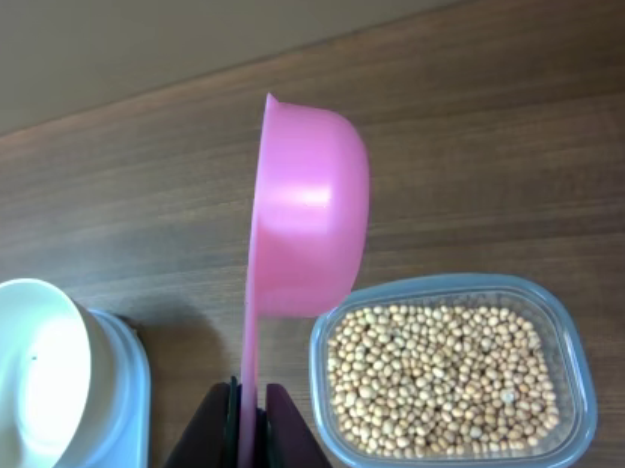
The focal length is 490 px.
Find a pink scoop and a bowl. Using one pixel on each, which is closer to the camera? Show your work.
Pink scoop: at (309, 215), depth ≈ 10.1 cm
Bowl: at (451, 289), depth ≈ 31.5 cm
Depths: 10.1 < 31.5
Closer: pink scoop
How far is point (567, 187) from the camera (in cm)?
37.6
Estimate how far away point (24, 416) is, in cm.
43.6
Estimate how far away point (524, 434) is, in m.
0.298
